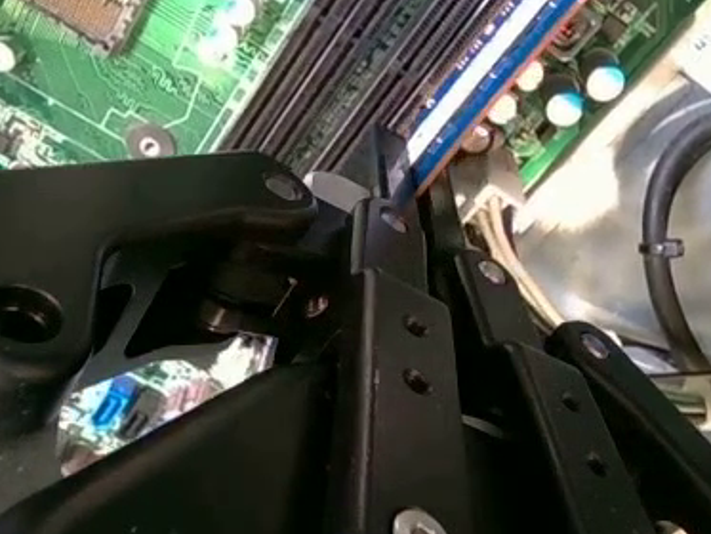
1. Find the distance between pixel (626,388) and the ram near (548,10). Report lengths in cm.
7.2 cm
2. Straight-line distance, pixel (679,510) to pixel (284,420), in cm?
5.1 cm
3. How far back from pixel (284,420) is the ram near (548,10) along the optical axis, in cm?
Depth difference is 5.8 cm.
